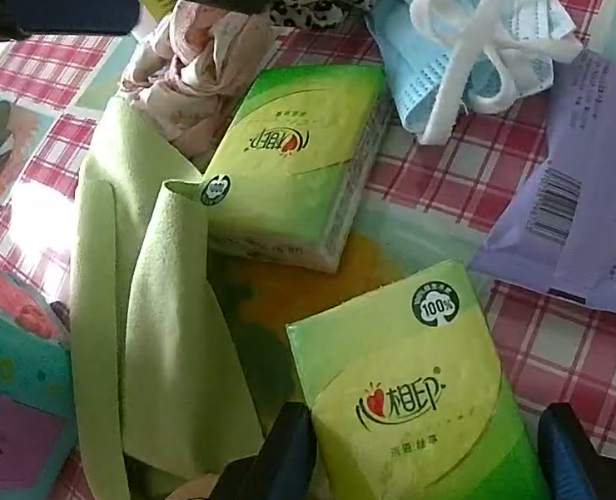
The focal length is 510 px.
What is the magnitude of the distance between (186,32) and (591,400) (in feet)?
0.55

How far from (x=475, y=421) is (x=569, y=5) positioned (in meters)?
0.16

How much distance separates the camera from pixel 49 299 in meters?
0.20

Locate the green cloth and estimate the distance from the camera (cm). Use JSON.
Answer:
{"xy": [159, 295], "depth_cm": 13.8}

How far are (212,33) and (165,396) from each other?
0.12 metres

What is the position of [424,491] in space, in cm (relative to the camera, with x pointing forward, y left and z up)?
(10.0, -2.3, -5.2)

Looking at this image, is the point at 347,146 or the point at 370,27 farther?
the point at 370,27

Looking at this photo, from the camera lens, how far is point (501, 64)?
127 millimetres

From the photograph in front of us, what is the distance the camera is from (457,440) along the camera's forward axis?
10.2cm

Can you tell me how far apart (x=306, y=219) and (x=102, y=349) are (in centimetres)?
8.2

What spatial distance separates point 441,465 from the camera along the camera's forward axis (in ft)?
0.33

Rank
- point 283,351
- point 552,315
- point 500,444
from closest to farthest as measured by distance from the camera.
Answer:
point 500,444 < point 552,315 < point 283,351

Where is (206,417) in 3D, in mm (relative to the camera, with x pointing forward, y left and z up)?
(134, 29, -45)

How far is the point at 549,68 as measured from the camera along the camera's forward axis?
127 millimetres

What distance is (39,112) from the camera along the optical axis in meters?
0.27

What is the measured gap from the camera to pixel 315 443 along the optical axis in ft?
0.38

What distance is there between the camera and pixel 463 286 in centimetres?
11.5
